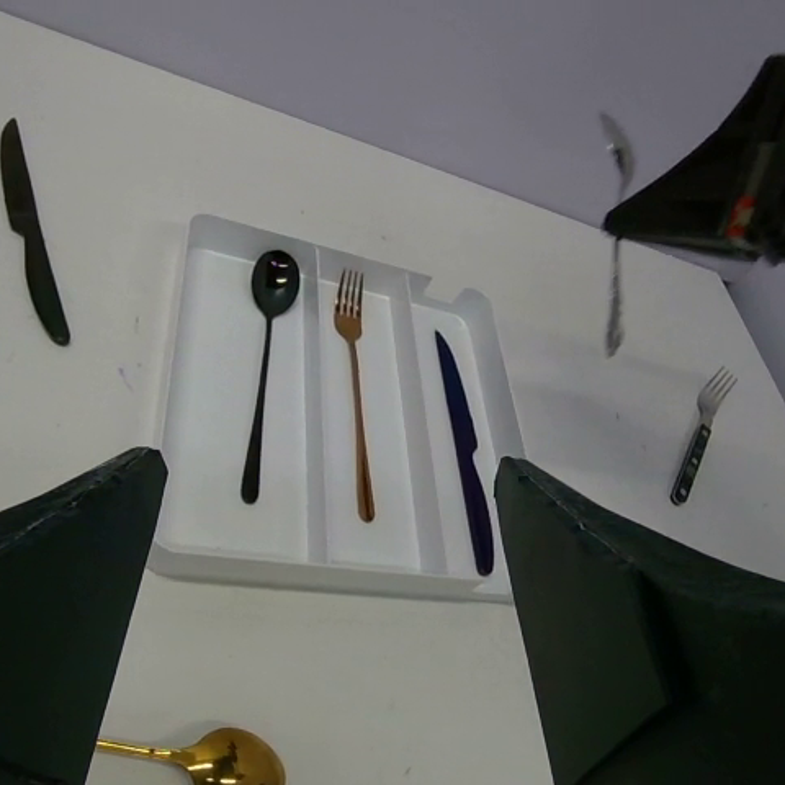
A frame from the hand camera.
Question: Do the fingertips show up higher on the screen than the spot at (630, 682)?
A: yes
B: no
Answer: A

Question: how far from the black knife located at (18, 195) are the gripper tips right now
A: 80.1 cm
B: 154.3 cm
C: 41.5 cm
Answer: C

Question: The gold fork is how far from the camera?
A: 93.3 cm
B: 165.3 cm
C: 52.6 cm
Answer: C

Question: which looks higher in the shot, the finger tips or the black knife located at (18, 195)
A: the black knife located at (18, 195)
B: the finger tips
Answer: A

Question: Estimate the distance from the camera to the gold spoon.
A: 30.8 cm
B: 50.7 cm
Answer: A

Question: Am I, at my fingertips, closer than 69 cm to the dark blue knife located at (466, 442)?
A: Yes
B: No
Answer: A

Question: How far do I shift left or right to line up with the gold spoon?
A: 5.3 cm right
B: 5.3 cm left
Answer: B

